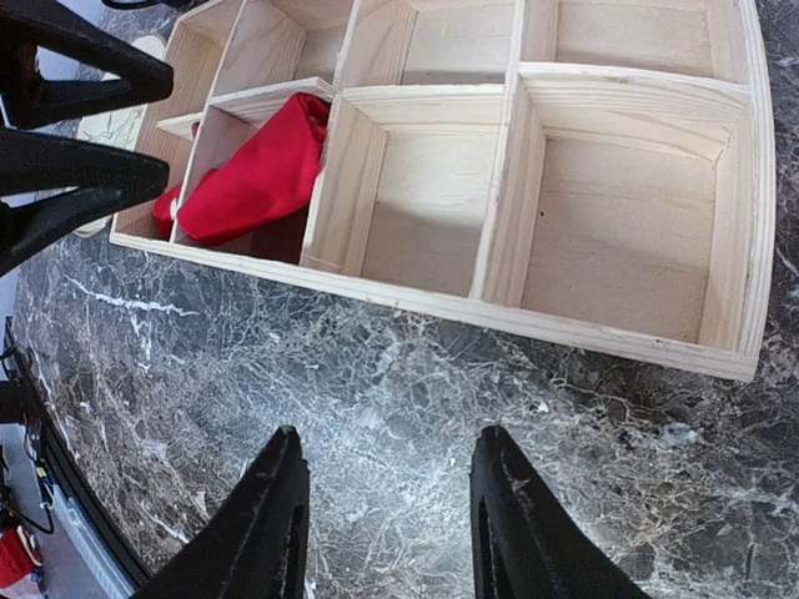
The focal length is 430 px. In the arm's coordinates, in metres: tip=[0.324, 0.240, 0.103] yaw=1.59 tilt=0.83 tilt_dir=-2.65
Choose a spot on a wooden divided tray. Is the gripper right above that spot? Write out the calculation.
Wooden divided tray: at (551, 167)
Spot straight below the gripper: (499, 400)
Error right in the image ≈ 0.027 m
Error up in the image ≈ 0.091 m
Image right, in the arm's axes = (cos(yaw), sin(yaw)) = (cos(1.59), sin(1.59)) = (-0.019, 1.000)
Image up, in the arm's axes = (-sin(yaw), cos(yaw)) = (-1.000, -0.019)
Move = error right × image right + error up × image up = 0.027 × (-0.019, 1.000) + 0.091 × (-1.000, -0.019) = (-0.092, 0.025) m
Target = tip + move = (0.324, 0.240) + (-0.092, 0.025) = (0.232, 0.265) m
Distance to move = √((-0.092)² + 0.025²) = 0.095 m
Lined up (within 0.02 m)? 0.095 ≥ 0.02, so no
